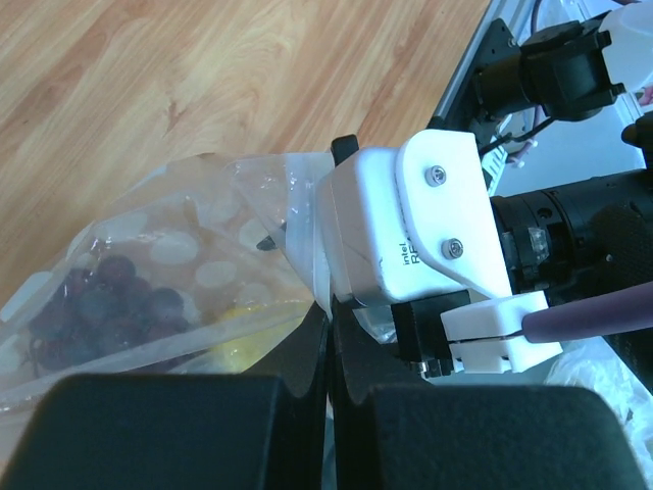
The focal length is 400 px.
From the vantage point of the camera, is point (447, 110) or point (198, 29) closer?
point (198, 29)

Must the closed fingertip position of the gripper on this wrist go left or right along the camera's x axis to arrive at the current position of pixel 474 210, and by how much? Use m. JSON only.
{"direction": "right", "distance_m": 0.040}

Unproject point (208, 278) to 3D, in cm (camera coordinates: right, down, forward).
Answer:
(-9.5, 2.3, 30.4)

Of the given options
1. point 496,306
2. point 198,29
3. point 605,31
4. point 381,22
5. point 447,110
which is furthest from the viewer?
point 447,110

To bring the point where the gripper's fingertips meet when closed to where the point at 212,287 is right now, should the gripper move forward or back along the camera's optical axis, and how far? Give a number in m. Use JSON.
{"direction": "forward", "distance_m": 0.157}

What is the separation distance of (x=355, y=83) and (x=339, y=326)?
32.3cm

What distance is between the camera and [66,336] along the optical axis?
9.77 inches

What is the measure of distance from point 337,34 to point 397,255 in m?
0.331

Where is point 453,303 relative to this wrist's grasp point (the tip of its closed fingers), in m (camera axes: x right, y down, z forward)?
(0.035, -0.005, -0.036)

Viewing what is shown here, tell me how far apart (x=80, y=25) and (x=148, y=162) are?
0.093m

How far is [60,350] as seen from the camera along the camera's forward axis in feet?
0.805

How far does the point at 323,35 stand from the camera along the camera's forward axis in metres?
0.357

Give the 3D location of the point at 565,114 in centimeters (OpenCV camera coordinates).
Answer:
(23.2, -13.3, 39.3)

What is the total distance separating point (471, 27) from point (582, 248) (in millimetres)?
415

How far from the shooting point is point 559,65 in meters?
0.366

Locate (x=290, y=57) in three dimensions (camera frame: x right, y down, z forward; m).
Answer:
(-0.037, -0.163, 0.338)

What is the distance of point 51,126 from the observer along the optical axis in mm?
245

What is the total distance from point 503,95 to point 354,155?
1.331ft

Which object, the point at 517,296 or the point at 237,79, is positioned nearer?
the point at 517,296

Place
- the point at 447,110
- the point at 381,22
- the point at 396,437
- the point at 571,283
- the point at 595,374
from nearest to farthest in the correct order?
the point at 396,437 < the point at 571,283 < the point at 381,22 < the point at 447,110 < the point at 595,374

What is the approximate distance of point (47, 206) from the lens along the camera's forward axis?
244mm

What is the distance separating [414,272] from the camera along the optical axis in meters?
0.102

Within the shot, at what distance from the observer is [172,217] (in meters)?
0.289

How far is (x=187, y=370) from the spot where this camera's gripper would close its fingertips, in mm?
174

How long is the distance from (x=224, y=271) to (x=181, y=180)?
76 mm

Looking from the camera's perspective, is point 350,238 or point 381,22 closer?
point 350,238

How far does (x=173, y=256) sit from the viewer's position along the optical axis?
290mm
